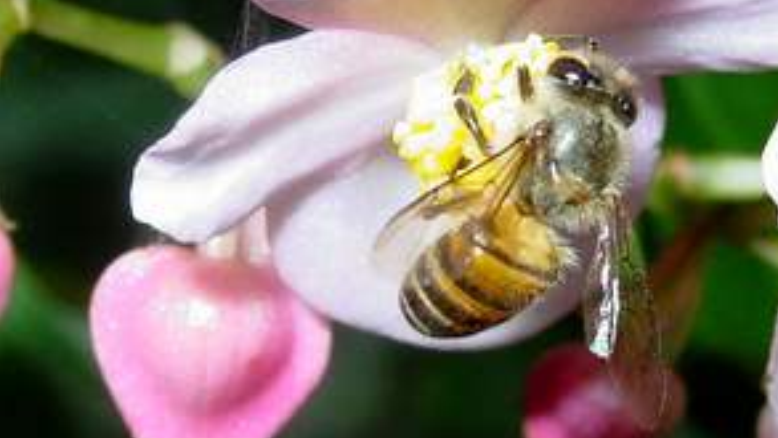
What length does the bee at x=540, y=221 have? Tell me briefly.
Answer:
I make the bee at x=540, y=221 about 1.5 centimetres.
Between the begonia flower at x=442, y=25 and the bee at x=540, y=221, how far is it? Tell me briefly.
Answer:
About 0.9 centimetres.
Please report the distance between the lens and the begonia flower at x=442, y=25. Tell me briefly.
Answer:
I'd say 11.7 centimetres.
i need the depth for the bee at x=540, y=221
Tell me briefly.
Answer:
12.0 centimetres.
